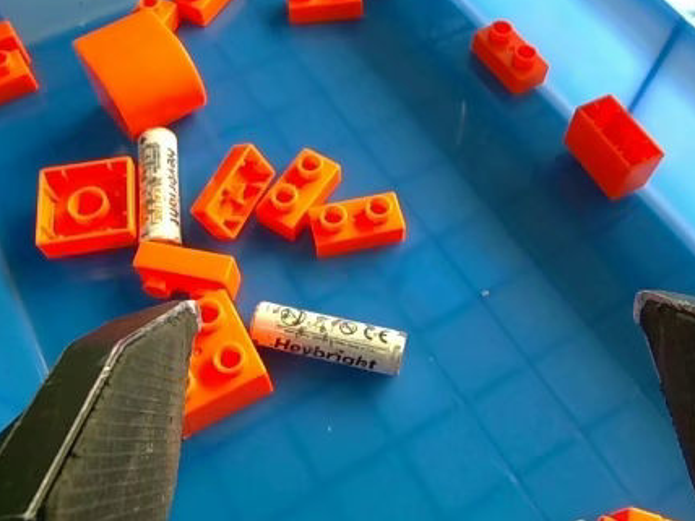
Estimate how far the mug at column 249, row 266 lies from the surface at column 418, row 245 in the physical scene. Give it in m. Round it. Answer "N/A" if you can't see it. N/A
